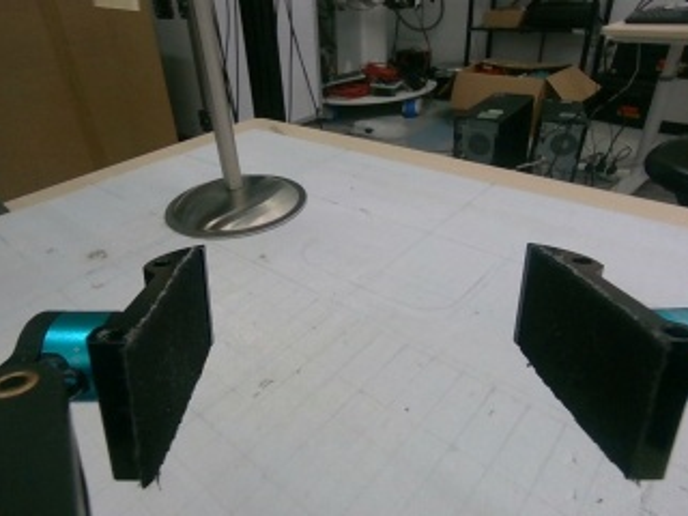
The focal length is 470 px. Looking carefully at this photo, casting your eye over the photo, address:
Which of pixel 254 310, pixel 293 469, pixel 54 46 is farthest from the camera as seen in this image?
pixel 54 46

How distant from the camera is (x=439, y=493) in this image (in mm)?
217

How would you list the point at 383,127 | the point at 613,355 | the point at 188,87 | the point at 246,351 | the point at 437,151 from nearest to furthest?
the point at 613,355 < the point at 246,351 < the point at 188,87 < the point at 437,151 < the point at 383,127

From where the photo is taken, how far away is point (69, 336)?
0.242 ft

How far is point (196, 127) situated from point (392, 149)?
1.966 meters

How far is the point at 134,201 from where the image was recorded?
514 mm

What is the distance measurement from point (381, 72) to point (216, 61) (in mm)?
2928

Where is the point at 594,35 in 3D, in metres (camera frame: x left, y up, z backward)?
(-1.461, 1.304, -2.807)

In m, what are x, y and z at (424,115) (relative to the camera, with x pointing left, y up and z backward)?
(-0.529, 0.949, -3.134)

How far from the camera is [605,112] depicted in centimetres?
264.7

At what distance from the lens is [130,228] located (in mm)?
456

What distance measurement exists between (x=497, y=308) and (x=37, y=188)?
5.877 feet

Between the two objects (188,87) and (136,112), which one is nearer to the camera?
(136,112)

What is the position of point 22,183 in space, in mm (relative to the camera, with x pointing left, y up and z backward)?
(1136, 263, -1575)

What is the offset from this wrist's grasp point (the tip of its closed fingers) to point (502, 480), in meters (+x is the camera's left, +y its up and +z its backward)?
(-0.072, -0.098, -0.110)

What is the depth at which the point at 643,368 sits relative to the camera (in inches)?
2.77

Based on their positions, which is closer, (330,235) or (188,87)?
(330,235)

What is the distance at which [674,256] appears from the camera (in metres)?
0.375

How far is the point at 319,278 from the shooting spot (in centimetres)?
36.9

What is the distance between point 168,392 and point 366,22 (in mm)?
3474

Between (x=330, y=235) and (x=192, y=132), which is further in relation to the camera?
(x=192, y=132)

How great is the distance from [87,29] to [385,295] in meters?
1.770

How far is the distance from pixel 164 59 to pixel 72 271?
2.186 metres

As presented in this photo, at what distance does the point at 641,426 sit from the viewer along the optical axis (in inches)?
2.82

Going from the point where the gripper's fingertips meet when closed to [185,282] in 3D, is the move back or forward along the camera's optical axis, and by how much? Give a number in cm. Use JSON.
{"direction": "back", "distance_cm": 2.0}

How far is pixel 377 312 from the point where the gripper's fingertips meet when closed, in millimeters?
221

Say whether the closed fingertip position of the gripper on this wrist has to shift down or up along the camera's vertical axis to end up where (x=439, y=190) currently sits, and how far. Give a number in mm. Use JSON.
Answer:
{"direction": "up", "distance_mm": 77}
